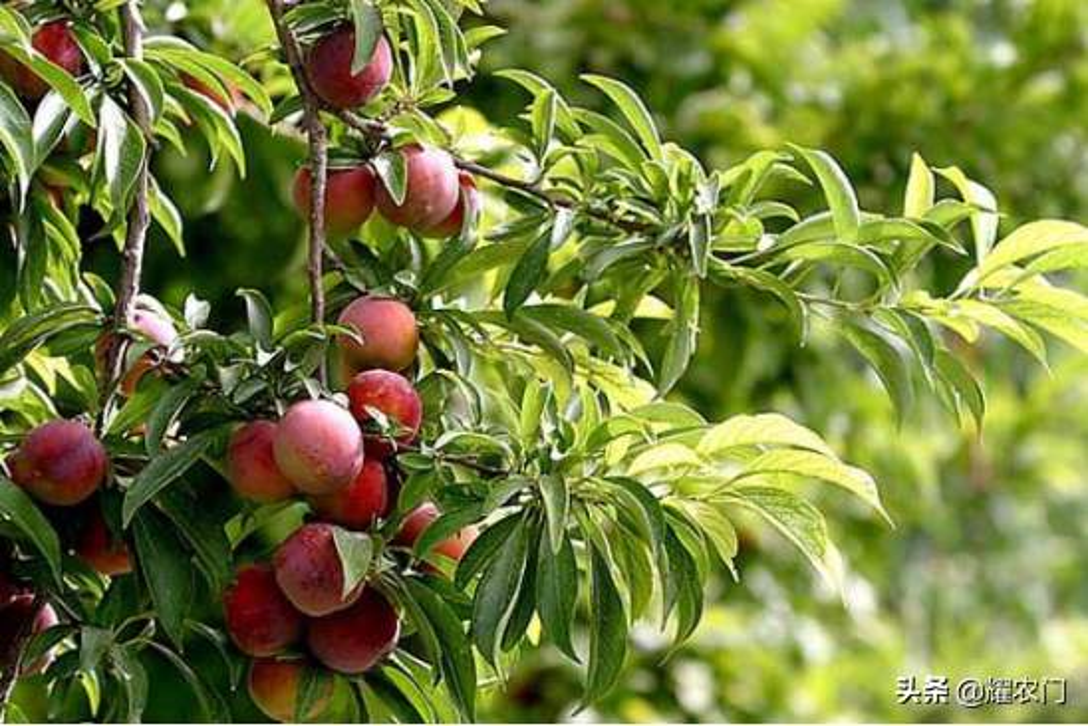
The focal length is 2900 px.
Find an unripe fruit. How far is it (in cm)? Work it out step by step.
Pixel: (261, 613)
Endpoints: (243, 570), (278, 653)
Size in pixels = √((278 - 243)² + (653 - 570)²) = 90 px
Physical size ≈ 4.8 cm
Distance = focal length × physical size / size in pixels = 2900 × 4.8 / 90 = 154.7 cm
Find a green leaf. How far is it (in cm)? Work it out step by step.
Pixel: (604, 631)
Endpoints: (604, 556), (604, 697)
Size in pixels = 697 - 556 = 141 px
Physical size ≈ 7.4 cm
Distance = focal length × physical size / size in pixels = 2900 × 7.4 / 141 = 152.2 cm
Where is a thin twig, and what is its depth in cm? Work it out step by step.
Pixel: (495, 177)
Endpoints: (328, 110), (646, 233)
Size in pixels = √((646 - 328)² + (233 - 110)²) = 341 px
Physical size ≈ 18.5 cm
Distance = focal length × physical size / size in pixels = 2900 × 18.5 / 341 = 157.3 cm
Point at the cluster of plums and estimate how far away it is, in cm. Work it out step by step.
Pixel: (362, 183)
Endpoints: (316, 44), (431, 237)
Size in pixels = √((431 - 316)² + (237 - 44)²) = 225 px
Physical size ≈ 12.2 cm
Distance = focal length × physical size / size in pixels = 2900 × 12.2 / 225 = 157.2 cm
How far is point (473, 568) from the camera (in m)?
1.502
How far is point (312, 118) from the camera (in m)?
1.539
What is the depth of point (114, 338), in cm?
157.4
